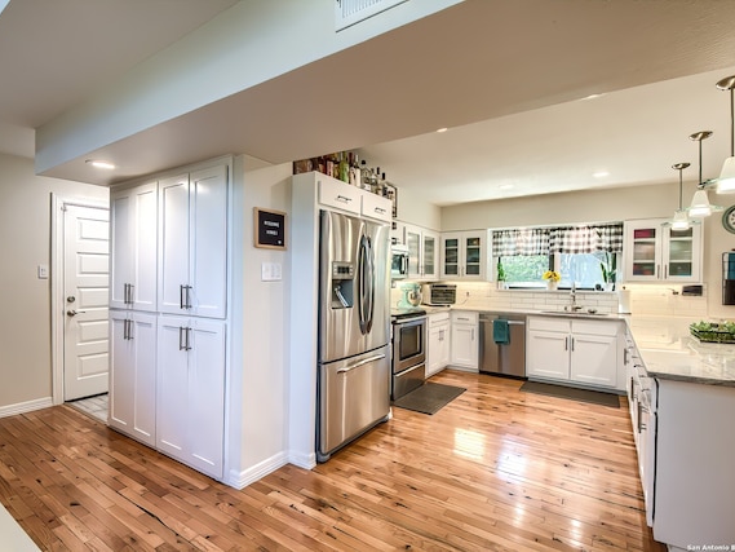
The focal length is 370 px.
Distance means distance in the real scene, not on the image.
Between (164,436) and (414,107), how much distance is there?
2.82m

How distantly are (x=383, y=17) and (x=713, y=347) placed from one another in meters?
2.73

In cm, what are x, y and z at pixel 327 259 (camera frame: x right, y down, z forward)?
(-28, -12, 261)

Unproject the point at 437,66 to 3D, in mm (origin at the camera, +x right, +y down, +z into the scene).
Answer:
(251, -744, 1298)

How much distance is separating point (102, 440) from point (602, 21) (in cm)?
401

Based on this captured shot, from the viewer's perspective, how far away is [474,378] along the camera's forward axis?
187 inches

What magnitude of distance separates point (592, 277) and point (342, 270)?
381 cm

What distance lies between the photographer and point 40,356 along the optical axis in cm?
374

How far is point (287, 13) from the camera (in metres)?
1.40

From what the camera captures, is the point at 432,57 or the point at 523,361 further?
the point at 523,361

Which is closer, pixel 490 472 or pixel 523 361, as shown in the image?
pixel 490 472

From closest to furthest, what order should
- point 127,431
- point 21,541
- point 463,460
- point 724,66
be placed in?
point 21,541 → point 724,66 → point 463,460 → point 127,431

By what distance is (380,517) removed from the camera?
2.01m

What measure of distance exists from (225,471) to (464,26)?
2.66 metres

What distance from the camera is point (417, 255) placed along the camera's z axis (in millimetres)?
5010

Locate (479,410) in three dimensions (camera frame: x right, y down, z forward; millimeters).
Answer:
(1118, 1327, 3586)

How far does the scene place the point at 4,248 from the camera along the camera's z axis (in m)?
3.54

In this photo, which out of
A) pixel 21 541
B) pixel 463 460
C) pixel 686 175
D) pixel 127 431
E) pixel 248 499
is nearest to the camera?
pixel 21 541

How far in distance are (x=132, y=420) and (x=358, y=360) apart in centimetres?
190

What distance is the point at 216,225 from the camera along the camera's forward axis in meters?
2.46

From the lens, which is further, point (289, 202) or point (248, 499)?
point (289, 202)

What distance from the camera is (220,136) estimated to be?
209 centimetres

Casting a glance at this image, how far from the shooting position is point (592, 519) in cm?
195
